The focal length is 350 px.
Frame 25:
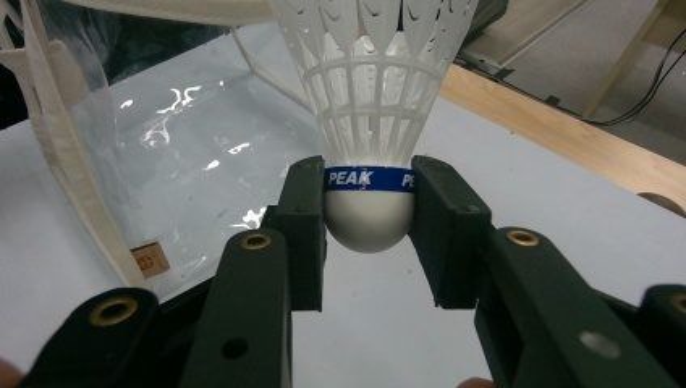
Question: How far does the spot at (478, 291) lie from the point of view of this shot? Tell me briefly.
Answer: The depth is 3.1 inches.

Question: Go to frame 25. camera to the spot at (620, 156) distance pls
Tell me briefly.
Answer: Looks like 15.0 inches.

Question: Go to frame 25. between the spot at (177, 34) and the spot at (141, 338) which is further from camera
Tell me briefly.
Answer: Looks like the spot at (177, 34).

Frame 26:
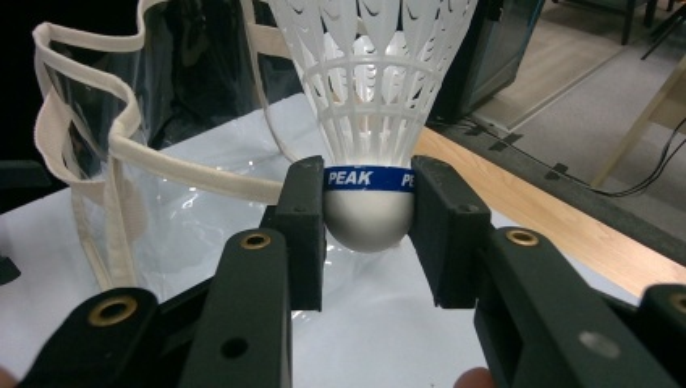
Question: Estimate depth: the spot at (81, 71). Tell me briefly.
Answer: About 8.1 inches.

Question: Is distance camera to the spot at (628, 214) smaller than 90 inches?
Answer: yes

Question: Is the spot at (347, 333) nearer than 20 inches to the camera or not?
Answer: yes

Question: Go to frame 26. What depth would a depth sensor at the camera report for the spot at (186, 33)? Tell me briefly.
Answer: The depth is 13.2 inches.

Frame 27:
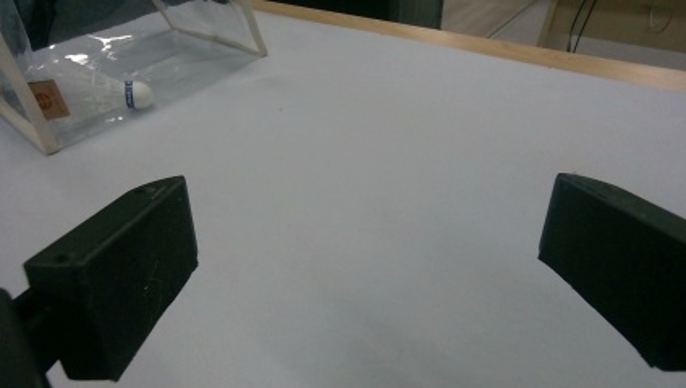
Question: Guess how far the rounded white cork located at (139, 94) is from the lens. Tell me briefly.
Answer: Estimated at 13.2 inches.

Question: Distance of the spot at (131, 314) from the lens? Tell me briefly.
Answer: It's about 2.5 inches away.

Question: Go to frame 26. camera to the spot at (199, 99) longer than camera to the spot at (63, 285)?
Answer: yes

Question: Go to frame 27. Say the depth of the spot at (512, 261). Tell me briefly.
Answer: The depth is 7.7 inches.

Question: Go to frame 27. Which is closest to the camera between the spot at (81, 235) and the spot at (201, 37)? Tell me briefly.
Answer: The spot at (81, 235) is nearer the lens.

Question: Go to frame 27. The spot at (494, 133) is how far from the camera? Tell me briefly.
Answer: About 11.1 inches.

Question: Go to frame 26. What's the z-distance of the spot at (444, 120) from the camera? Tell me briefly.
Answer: I'd say 67.2 inches.

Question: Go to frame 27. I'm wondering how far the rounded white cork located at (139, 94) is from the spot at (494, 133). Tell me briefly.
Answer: About 12.8 inches apart.

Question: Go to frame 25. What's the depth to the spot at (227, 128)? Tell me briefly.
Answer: Estimated at 15.1 inches.

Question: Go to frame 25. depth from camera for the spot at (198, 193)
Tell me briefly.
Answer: Roughly 12.9 inches from the viewpoint.

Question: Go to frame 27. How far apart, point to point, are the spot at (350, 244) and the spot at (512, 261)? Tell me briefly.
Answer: About 3.6 inches, straight-line.

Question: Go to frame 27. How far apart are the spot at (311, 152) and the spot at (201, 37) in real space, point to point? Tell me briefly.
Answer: Just about 12.7 inches.

